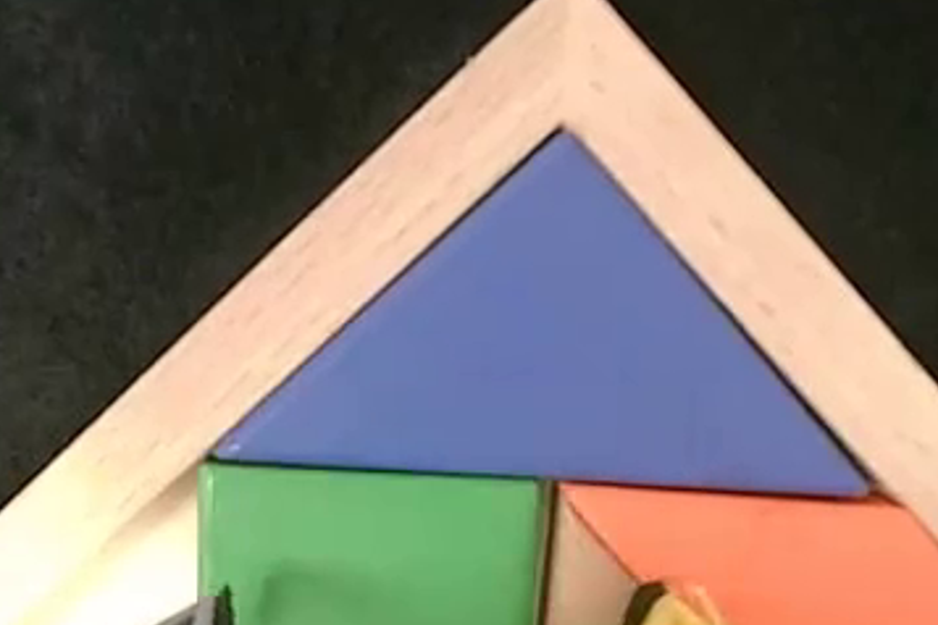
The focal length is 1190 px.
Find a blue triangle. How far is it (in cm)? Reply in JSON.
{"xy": [547, 345], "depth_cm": 11.7}
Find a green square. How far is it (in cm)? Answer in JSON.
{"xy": [384, 589], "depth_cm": 12.3}
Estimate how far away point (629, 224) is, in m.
0.11
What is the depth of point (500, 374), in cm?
11.8
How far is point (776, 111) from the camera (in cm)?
11.4
